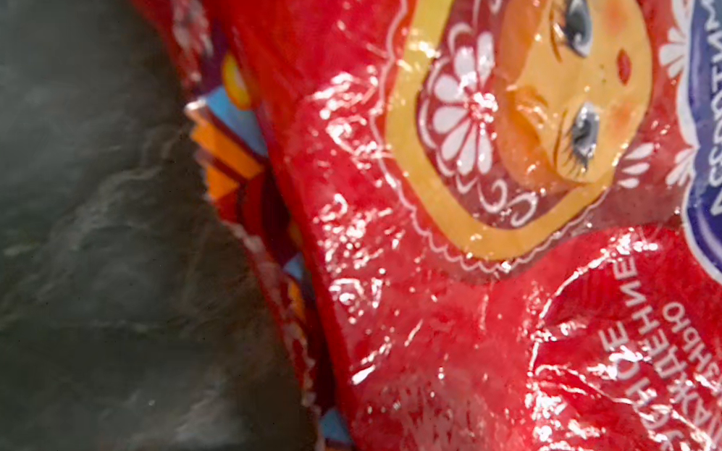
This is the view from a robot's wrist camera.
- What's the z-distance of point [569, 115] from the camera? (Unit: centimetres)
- 9.3 cm
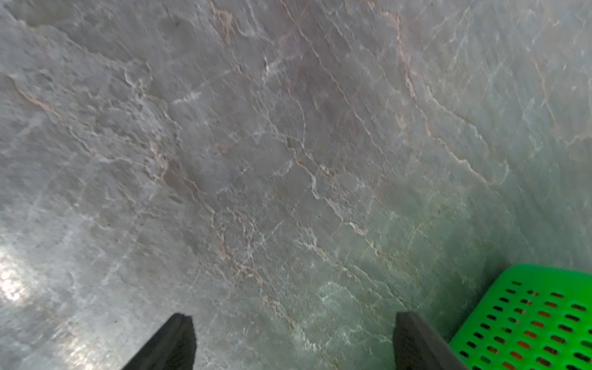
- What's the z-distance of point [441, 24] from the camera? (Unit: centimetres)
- 18.3 cm
